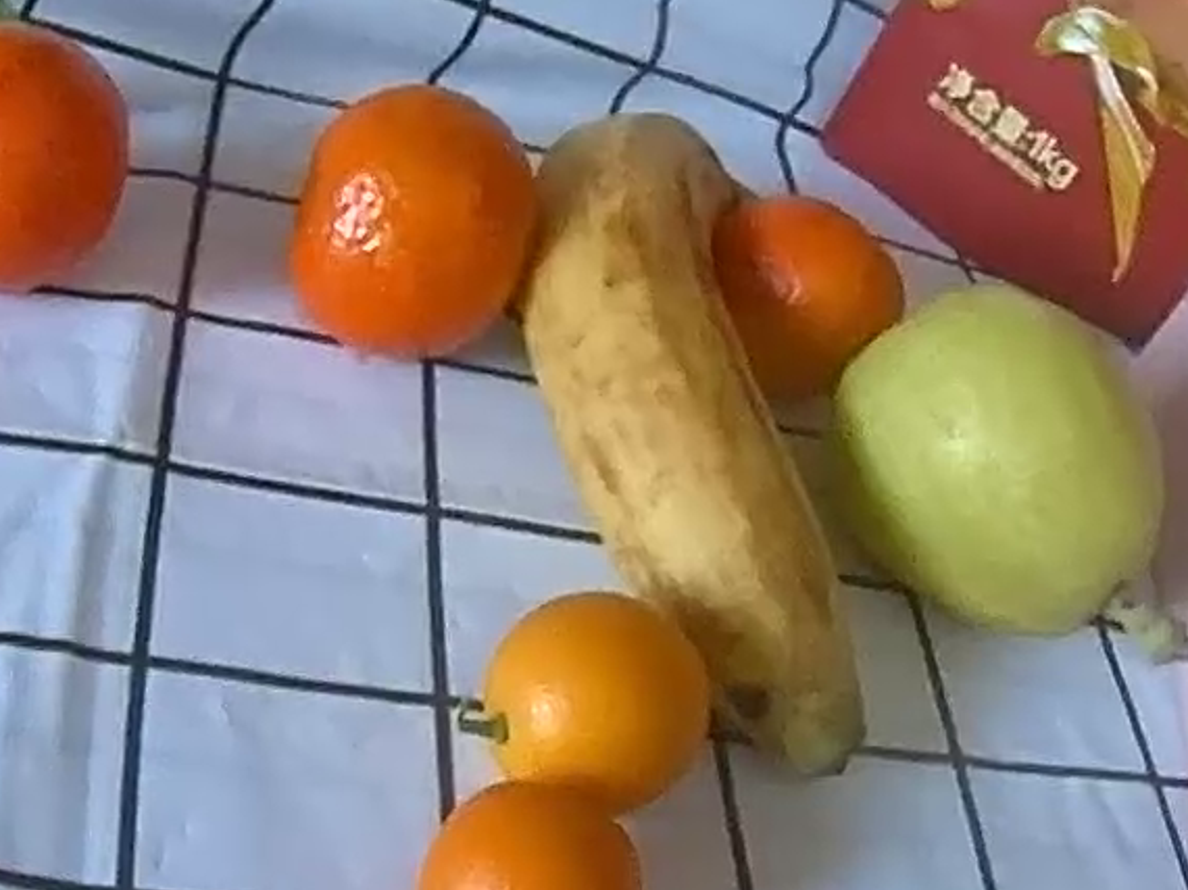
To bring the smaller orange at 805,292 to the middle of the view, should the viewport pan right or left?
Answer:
right
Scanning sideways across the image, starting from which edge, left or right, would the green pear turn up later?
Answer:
left
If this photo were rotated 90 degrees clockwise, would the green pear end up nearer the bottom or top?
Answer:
bottom
